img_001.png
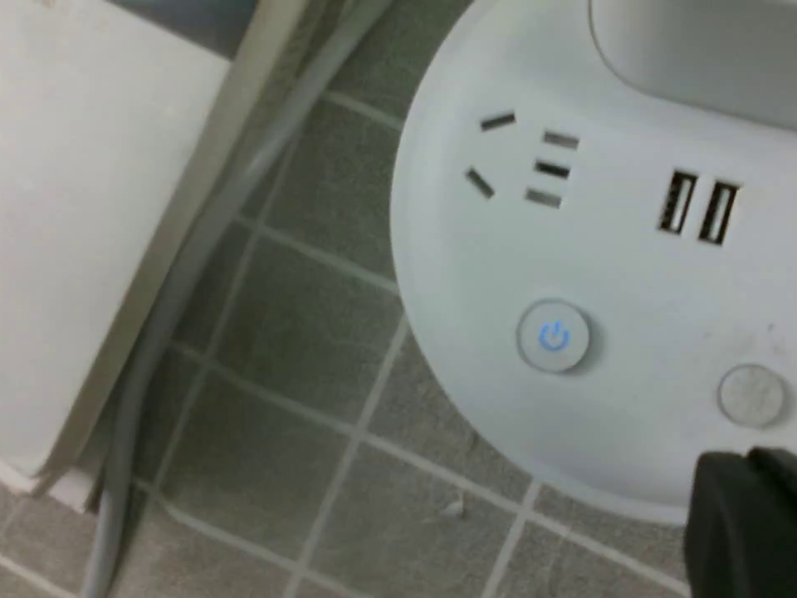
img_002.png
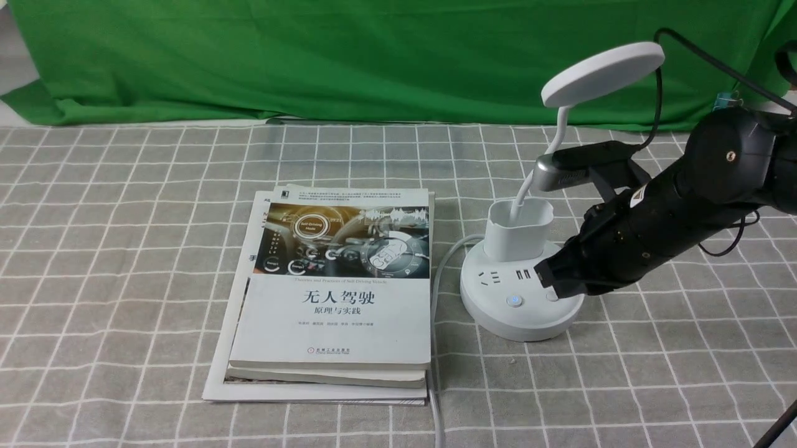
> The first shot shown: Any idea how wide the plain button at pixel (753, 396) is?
1.4 cm
